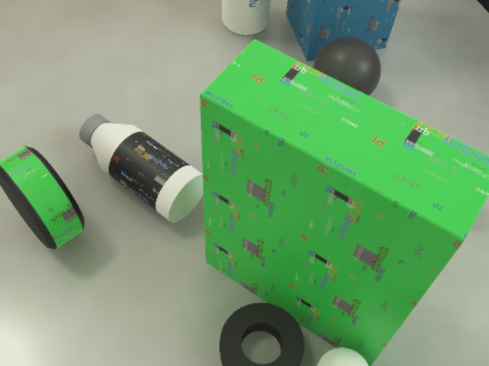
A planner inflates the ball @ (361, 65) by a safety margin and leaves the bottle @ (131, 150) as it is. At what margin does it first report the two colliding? 0.15 m.
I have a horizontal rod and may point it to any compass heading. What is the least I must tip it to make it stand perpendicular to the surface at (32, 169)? 86 degrees.
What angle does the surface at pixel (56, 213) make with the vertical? 31 degrees.
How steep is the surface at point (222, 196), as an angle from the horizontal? 90 degrees.
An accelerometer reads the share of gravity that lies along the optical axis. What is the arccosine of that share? 33 degrees.
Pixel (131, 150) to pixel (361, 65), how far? 0.23 m.
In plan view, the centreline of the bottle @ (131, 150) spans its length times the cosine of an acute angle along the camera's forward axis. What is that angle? 55 degrees.
